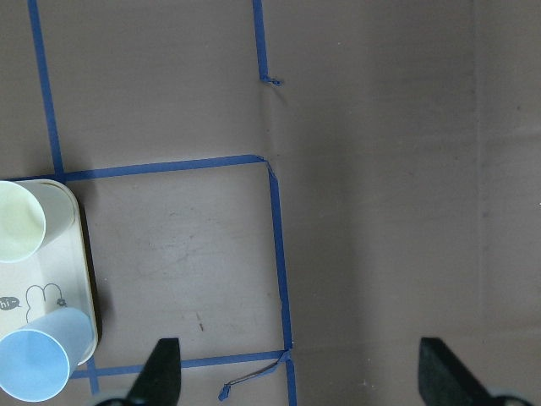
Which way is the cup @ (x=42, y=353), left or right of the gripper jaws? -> left
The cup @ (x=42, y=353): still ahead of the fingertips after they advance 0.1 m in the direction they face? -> yes
